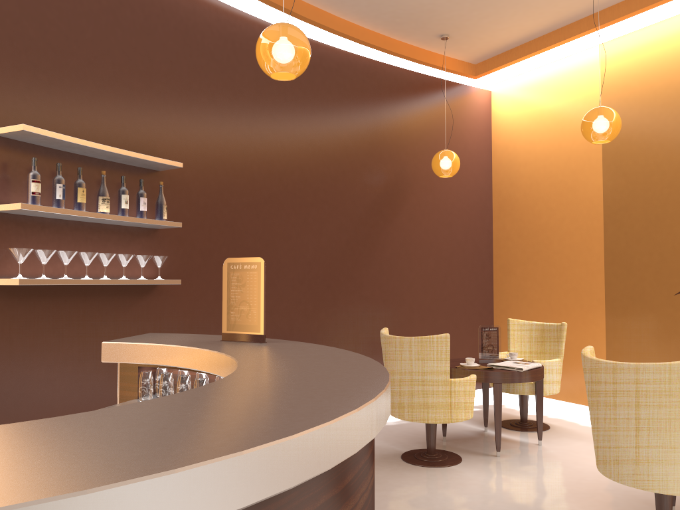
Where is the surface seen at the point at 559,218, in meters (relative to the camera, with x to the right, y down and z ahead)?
(2.43, -0.40, 6.52)

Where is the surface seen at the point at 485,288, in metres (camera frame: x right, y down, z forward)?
(1.78, 0.41, 7.23)

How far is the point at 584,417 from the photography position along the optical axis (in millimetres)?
6081

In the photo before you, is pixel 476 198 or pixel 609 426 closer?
pixel 609 426

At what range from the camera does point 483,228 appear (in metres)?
7.25

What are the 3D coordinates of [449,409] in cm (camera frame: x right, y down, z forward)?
(81, 114, 435)

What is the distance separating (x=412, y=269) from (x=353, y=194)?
1135 mm

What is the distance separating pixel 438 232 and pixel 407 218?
50 centimetres

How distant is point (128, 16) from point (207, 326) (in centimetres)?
243

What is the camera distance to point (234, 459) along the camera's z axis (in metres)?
1.01

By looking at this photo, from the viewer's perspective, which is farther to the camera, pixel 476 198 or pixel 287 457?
pixel 476 198

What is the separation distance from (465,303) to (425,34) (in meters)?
3.08

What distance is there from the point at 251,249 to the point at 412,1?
108 inches

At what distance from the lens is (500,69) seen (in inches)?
268

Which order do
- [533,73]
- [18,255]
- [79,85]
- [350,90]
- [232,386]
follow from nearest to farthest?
[232,386], [18,255], [79,85], [350,90], [533,73]

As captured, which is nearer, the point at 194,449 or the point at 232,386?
the point at 194,449

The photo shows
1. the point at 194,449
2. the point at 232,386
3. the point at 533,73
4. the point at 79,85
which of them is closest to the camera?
the point at 194,449

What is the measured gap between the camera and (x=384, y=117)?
644cm

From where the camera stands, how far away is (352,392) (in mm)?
1564

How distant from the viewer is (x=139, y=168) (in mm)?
4359

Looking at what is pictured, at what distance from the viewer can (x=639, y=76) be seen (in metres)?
5.77

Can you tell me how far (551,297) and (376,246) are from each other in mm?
2067

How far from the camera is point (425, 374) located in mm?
4339
